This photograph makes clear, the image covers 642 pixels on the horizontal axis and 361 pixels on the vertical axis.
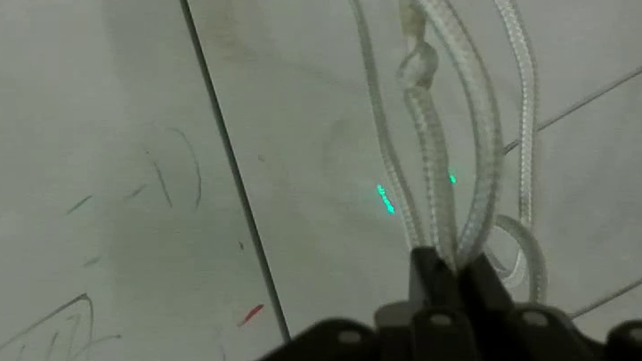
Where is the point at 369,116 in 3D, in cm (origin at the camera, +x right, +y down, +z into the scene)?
(3.0, -3.9, 40.4)

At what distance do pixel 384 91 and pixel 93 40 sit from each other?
10.07 inches

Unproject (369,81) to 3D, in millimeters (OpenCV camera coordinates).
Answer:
(30, -62, 412)

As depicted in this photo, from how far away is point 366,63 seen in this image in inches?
16.41

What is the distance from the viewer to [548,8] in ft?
1.248

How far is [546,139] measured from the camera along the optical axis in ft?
1.167

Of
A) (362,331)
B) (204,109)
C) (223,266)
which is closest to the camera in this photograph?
(362,331)

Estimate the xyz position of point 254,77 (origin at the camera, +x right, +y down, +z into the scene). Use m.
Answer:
(-0.045, -0.070, 0.448)

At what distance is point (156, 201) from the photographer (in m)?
0.446

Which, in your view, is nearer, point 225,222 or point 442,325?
point 442,325

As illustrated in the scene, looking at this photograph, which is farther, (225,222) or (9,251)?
(9,251)

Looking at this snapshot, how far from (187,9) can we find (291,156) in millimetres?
159

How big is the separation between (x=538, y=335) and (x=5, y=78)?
1.768ft

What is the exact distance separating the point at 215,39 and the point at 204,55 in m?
0.014

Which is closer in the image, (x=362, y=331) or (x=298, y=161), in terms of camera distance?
(x=362, y=331)

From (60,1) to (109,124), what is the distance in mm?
142

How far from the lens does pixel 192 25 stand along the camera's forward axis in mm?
486

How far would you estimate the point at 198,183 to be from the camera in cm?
43.7

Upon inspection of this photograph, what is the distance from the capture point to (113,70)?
504 mm

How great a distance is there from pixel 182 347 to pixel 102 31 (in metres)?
0.267

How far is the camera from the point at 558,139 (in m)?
0.353

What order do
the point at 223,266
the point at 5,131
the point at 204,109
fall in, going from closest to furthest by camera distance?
the point at 223,266, the point at 204,109, the point at 5,131

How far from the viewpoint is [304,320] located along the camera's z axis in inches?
14.76
